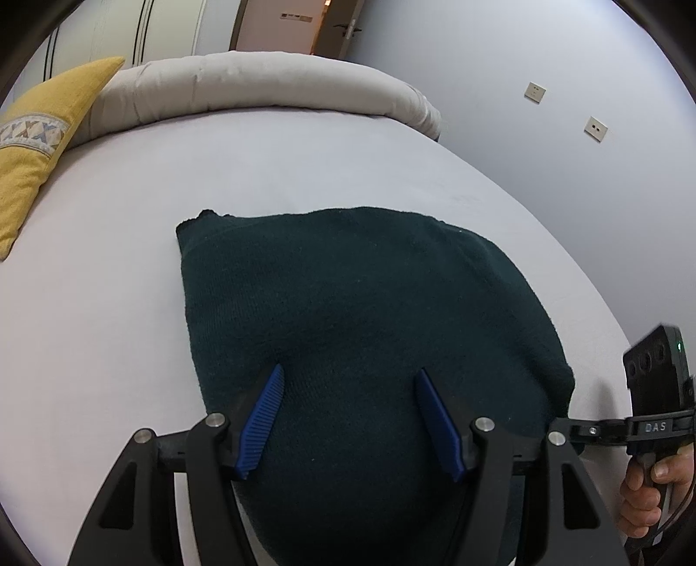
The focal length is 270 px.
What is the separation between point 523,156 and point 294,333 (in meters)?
1.243

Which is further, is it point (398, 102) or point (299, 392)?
point (398, 102)

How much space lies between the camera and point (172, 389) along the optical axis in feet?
0.410

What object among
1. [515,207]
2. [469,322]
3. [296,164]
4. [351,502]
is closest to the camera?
[351,502]

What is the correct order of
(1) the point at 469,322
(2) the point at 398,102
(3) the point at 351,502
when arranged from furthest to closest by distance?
(2) the point at 398,102 → (1) the point at 469,322 → (3) the point at 351,502

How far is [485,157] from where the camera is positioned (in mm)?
985

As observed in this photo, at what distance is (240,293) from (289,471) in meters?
0.088

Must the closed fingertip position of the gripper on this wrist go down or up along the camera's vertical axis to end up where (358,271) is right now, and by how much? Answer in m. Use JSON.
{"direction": "up", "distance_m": 0.049}

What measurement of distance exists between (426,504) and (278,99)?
0.643m

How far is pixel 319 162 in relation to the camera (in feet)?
1.053

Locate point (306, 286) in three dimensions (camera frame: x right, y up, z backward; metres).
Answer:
(-0.019, 0.005, -0.133)

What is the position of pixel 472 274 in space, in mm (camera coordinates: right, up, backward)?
(88, 16, -169)

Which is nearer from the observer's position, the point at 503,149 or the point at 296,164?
the point at 296,164

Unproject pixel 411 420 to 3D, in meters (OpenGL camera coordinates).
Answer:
(0.028, -0.052, -0.103)

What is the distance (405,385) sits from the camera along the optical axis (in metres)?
0.113

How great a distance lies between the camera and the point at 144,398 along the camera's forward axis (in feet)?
0.378

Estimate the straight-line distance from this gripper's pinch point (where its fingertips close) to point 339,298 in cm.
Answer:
3.4

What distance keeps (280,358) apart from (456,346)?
0.092 meters

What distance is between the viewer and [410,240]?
175 mm

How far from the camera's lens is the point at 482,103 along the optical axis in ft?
2.854

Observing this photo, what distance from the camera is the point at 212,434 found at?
0.064m

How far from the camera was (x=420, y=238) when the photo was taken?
0.587ft

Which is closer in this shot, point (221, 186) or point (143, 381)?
point (143, 381)

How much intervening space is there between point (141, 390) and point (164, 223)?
0.156m

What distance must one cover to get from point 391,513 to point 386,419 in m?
0.042

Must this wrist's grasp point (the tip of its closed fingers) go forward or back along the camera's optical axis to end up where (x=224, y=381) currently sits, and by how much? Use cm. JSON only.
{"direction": "back", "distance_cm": 2.6}

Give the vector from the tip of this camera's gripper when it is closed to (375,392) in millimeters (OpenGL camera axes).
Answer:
(13, -6, 21)
